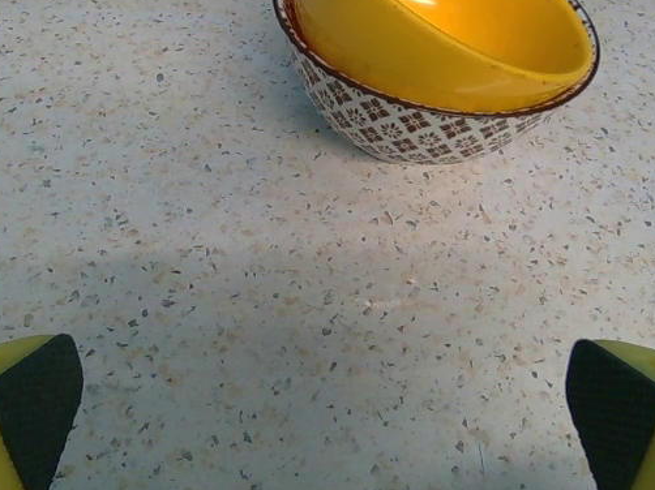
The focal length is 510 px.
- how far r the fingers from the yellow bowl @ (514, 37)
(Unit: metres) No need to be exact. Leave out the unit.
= 0.16
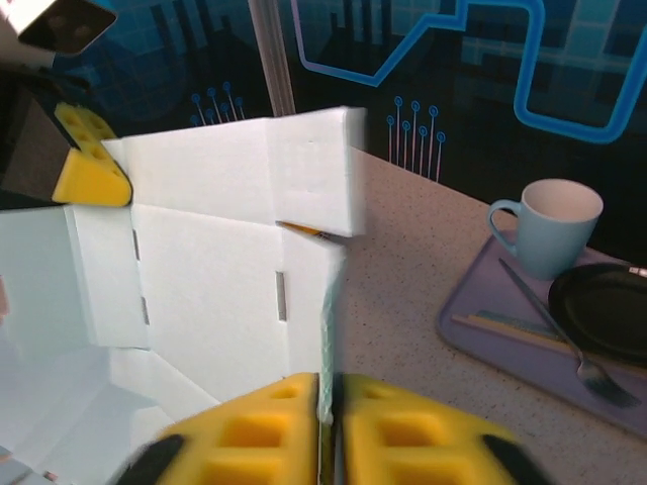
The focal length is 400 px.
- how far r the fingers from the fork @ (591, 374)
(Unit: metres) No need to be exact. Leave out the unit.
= 0.41
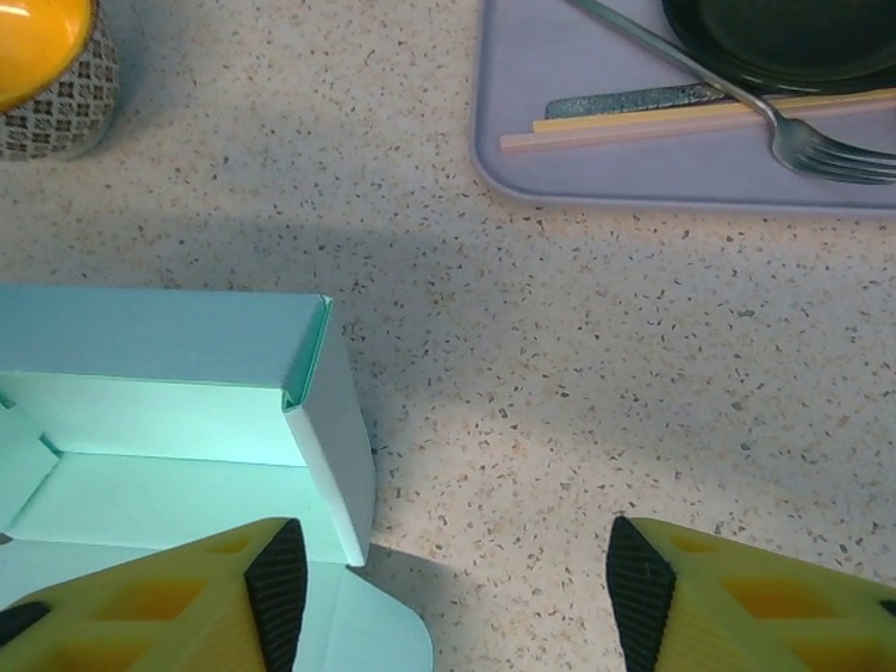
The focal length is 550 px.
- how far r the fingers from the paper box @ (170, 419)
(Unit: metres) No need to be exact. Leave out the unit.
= 0.16
